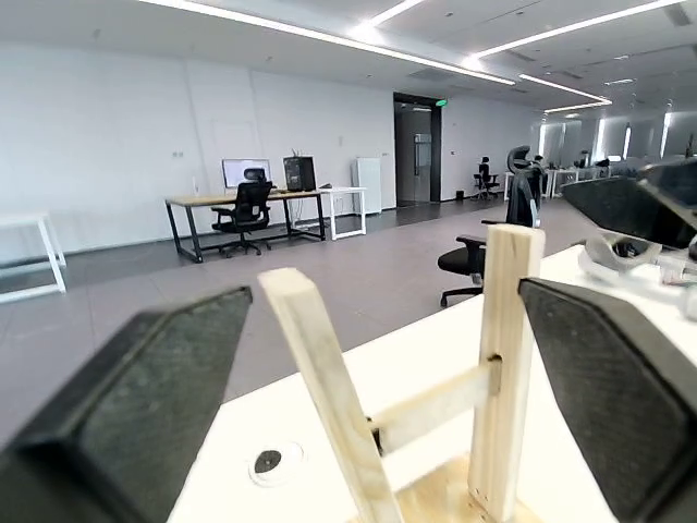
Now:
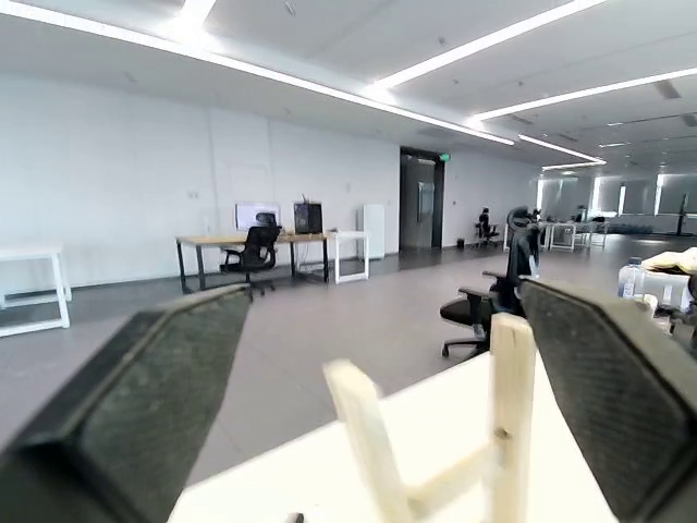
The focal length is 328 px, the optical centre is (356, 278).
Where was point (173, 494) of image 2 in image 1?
on the gripper
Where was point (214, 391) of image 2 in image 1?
on the gripper
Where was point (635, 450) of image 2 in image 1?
on the gripper
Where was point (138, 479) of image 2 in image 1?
on the gripper
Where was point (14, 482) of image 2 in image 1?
on the gripper
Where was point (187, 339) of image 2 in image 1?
on the gripper
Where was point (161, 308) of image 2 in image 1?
on the gripper
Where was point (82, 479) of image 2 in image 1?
on the gripper
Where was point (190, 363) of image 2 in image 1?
on the gripper
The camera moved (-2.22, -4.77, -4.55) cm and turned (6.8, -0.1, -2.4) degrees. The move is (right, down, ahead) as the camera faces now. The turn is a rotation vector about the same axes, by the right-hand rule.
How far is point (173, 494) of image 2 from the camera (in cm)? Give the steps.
In image 1: it moves with the camera, so can't triangulate
Depth by eye ≈ 6.2 cm
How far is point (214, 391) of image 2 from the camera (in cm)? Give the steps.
In image 1: it moves with the camera, so can't triangulate
Depth by eye ≈ 7.5 cm
